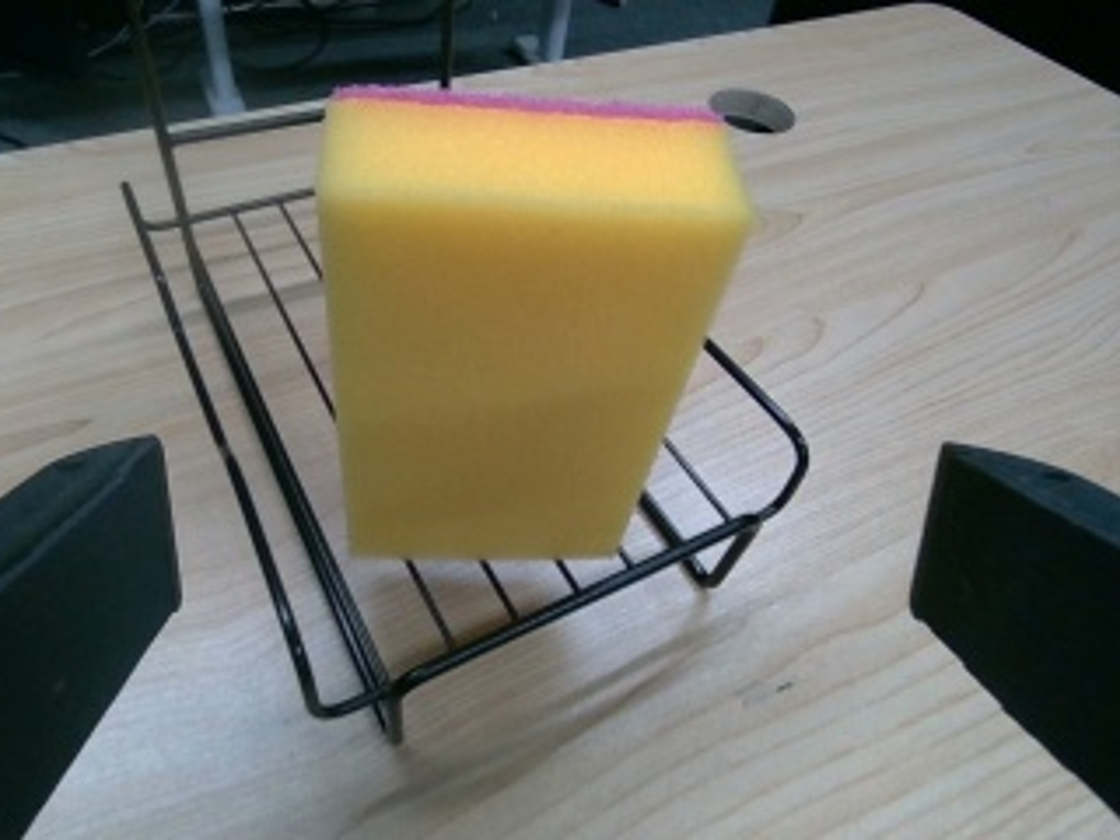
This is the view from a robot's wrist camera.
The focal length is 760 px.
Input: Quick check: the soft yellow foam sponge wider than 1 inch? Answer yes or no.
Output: yes
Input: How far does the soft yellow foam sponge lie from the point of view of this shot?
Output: Depth: 4.7 inches.
